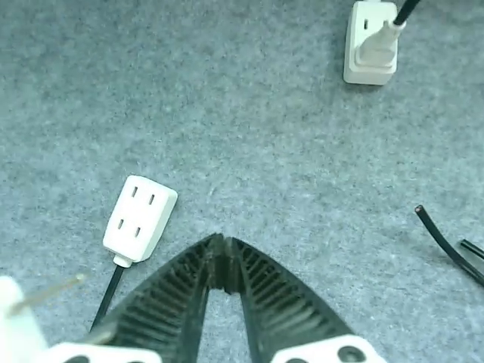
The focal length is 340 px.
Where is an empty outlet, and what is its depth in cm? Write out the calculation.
Pixel: (140, 218)
Edges: (118, 264), (154, 181)
Span in the image = √((154 - 118)² + (264 - 181)²) = 90 px
True span ≈ 5.7 cm
Distance from the camera = focal length × true span / span in the image = 340 × 5.7 / 90 = 21.5 cm
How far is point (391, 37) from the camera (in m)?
0.194
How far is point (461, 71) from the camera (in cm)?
23.0
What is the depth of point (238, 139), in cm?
23.3
